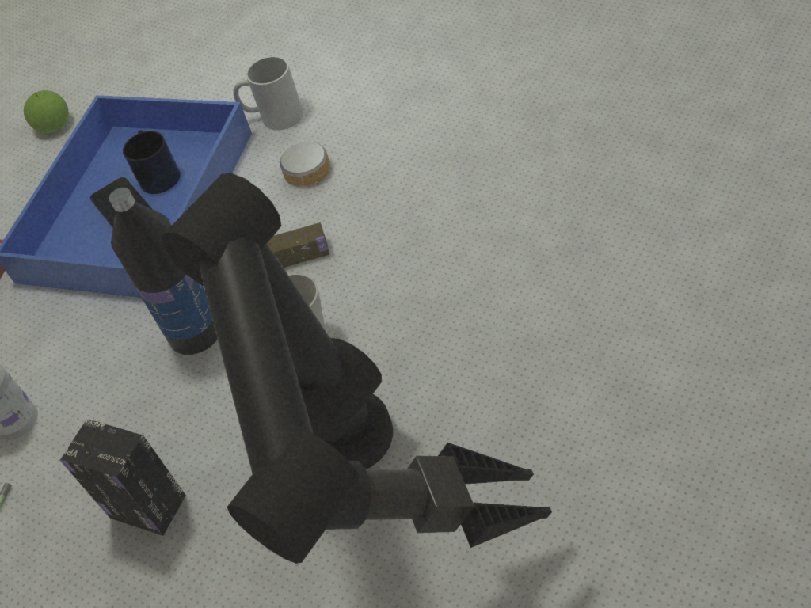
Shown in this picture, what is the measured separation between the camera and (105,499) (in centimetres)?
136.1

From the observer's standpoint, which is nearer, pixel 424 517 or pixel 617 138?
pixel 424 517

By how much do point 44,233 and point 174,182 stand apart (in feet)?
0.803

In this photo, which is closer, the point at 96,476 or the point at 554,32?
the point at 96,476

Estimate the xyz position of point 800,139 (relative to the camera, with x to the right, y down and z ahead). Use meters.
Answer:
(0.640, -0.266, 1.650)

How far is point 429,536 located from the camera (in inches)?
52.27

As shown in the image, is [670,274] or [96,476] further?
[670,274]

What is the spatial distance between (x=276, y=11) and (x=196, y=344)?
87.2 cm

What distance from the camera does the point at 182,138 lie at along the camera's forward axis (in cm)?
191.2

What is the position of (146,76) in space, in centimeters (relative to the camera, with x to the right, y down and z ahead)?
(-52.3, -46.0, 205.7)

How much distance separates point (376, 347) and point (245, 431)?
501 millimetres

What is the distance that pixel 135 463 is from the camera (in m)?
1.299

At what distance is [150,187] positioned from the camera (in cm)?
181.5

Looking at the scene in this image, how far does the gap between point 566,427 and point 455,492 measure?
32.8cm

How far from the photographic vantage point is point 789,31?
5.957 ft

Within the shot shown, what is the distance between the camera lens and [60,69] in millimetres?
2124

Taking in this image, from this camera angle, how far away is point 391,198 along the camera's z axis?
1.724 m

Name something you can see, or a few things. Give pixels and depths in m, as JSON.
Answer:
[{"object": "mug", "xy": [151, 161], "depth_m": 1.772}, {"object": "bottle", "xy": [160, 275], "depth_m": 1.442}]
